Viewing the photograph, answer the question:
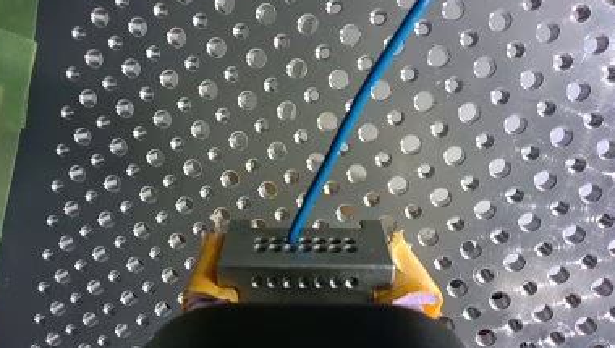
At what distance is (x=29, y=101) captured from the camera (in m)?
0.251

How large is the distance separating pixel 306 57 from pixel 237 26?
36 mm

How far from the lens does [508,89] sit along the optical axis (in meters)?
0.215

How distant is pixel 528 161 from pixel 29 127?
246 mm

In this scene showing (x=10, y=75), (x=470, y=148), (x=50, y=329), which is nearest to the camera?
(x=470, y=148)

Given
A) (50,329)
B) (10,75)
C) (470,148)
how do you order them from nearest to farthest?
(470,148), (10,75), (50,329)

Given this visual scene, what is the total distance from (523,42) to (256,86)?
0.119 metres

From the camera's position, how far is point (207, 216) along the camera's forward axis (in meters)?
0.247

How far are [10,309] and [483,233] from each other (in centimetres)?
26.1

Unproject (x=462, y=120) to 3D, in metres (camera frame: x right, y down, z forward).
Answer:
(0.069, -0.024, 0.221)

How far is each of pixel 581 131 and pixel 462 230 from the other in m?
0.066

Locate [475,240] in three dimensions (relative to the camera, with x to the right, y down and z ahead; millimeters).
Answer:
(78, 31, 229)

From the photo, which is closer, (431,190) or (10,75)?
(431,190)

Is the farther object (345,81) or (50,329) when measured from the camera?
(50,329)

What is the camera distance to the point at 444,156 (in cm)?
22.4

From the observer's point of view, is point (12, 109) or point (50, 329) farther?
point (50, 329)

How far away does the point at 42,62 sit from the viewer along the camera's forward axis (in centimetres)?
24.6

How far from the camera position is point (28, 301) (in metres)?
0.273

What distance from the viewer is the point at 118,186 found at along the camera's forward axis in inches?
9.92

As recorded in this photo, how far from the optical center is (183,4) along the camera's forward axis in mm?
230

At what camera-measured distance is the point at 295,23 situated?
0.734 ft

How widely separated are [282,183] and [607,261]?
152mm

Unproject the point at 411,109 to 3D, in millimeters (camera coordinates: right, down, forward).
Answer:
(47, -29, 223)
